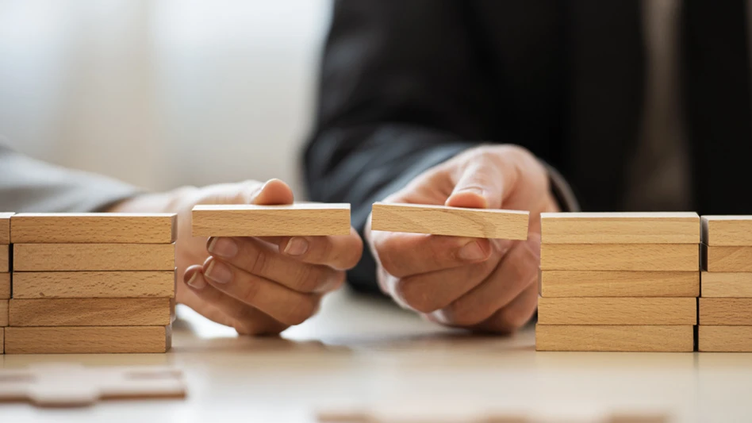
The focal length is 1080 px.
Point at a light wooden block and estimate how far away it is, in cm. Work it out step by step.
Position in the image: (88, 340)
Edges: (5, 341), (170, 338)
Size in the image = √((170 − 5)² + (341 − 338)²) = 165 px
Physical size ≈ 7.5 cm
Depth = focal length × physical size / size in the image = 1080 × 7.5 / 165 = 49.1 cm
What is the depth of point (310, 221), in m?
0.483
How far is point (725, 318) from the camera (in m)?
0.495
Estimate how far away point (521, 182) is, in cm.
58.1
